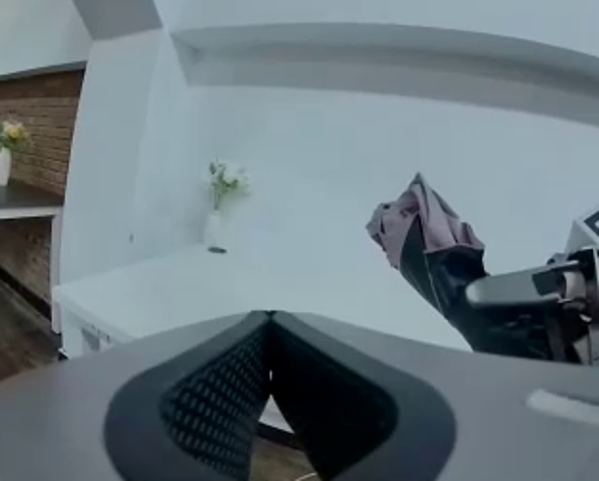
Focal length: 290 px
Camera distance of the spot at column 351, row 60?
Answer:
about 79.1cm
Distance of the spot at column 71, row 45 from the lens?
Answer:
about 90.5cm
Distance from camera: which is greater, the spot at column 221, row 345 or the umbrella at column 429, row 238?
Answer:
the umbrella at column 429, row 238
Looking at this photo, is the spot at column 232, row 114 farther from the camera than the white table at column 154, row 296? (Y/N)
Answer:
Y
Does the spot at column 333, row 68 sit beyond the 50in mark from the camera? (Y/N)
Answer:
N
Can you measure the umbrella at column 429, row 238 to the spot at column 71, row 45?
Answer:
about 162.0cm
